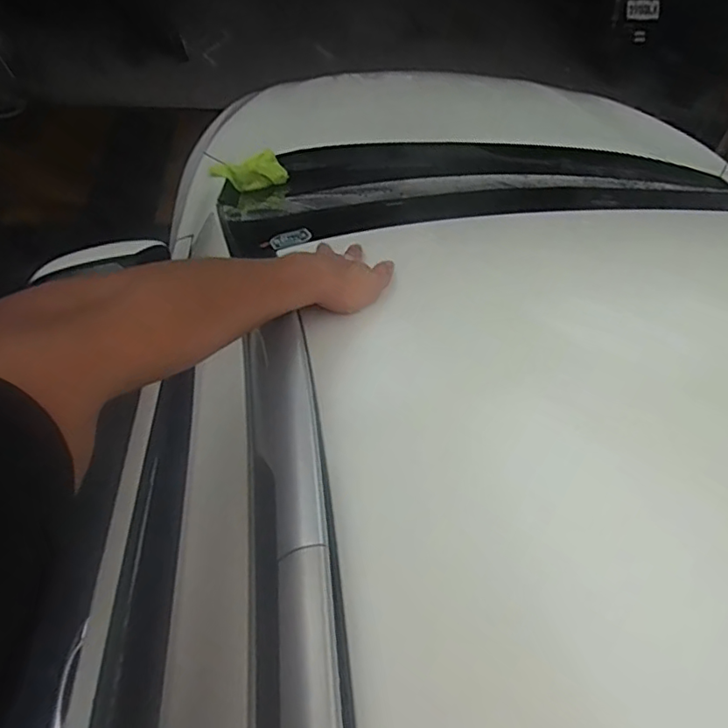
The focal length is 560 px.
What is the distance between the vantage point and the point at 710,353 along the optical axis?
0.89m

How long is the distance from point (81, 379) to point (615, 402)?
86.8 centimetres

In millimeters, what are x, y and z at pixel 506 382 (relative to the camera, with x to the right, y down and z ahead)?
(239, 32, 948)

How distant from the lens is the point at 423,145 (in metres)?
1.86

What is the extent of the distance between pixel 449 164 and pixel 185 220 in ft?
2.80

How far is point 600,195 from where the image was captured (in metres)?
1.19

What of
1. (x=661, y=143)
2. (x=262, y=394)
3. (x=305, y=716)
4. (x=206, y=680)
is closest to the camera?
(x=305, y=716)

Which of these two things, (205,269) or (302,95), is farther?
(302,95)

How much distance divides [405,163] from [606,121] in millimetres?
748

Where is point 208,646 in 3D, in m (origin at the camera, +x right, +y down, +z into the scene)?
(-0.097, 0.177, 0.354)

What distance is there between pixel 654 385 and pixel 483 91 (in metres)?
1.49

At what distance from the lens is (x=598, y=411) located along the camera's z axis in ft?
3.10

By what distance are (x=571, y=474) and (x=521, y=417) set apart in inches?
4.99

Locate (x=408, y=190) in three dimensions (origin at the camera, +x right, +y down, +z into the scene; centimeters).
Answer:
(9.5, -37.2, 121.1)

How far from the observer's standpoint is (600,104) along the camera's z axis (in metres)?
1.98

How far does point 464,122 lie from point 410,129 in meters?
0.19

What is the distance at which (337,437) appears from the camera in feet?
2.93

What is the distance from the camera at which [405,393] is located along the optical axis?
923 mm

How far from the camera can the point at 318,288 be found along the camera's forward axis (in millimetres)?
493

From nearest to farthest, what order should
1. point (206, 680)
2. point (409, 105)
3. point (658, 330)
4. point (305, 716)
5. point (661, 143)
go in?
point (305, 716) → point (206, 680) → point (658, 330) → point (661, 143) → point (409, 105)

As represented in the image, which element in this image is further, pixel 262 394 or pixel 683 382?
pixel 683 382

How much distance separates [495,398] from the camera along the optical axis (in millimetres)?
957

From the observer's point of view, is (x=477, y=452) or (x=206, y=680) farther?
(x=477, y=452)
